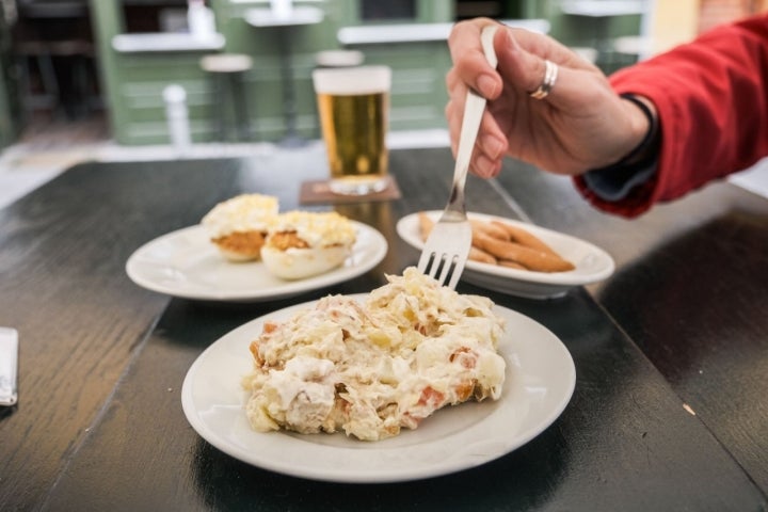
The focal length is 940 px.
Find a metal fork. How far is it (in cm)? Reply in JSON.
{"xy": [454, 213], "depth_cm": 63.1}
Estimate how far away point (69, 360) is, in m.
0.559
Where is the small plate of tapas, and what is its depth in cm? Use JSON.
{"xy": [518, 255], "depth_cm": 63.1}
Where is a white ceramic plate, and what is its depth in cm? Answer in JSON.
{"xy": [402, 451], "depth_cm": 44.1}
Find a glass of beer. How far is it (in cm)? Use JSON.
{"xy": [355, 126], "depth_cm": 91.7}
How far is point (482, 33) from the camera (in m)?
0.705
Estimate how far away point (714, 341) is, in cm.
56.6
